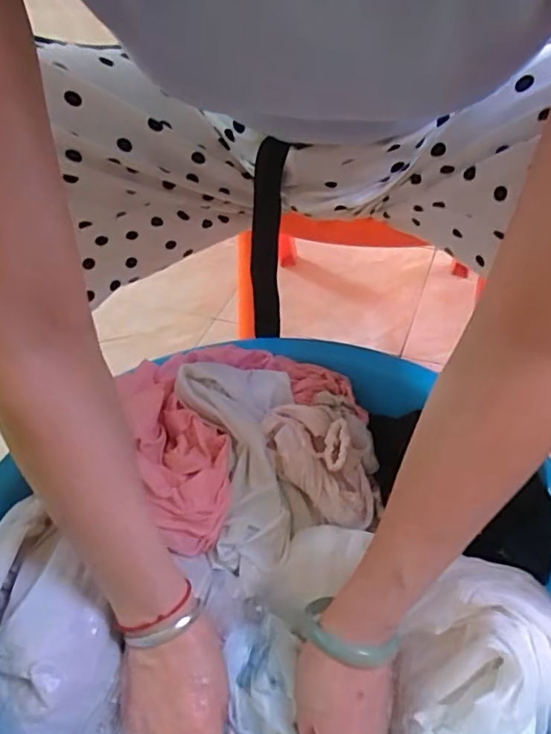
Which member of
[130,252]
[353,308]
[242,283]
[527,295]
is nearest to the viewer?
[527,295]

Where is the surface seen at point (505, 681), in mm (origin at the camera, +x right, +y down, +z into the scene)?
(136, 186, 335)

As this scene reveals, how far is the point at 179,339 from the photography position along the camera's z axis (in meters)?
0.88

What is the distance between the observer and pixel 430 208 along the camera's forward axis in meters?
0.47

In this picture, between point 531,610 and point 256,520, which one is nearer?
point 531,610

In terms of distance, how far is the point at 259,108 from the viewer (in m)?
0.34

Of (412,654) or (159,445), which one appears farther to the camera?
(159,445)

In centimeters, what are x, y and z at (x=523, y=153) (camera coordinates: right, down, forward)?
(16.4, -14.1, 37.3)

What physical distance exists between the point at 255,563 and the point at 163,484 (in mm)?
99

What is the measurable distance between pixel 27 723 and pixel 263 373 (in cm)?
32.4

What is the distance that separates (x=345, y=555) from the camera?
44.4 centimetres

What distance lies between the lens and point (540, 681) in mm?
336

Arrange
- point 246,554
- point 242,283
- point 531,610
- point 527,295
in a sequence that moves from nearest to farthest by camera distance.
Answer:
point 527,295, point 531,610, point 246,554, point 242,283

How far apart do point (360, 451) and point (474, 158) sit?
261 millimetres

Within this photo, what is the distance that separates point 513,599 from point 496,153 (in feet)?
0.99

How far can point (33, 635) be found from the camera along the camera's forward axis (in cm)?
38.5

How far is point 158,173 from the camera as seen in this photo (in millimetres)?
482

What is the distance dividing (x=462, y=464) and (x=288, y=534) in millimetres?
201

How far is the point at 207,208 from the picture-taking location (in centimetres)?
53.0

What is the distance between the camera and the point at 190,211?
0.53 m

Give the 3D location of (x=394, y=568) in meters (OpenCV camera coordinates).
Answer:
(0.073, 0.124, 0.349)

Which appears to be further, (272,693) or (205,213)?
(205,213)

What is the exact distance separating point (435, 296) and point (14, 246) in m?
0.76
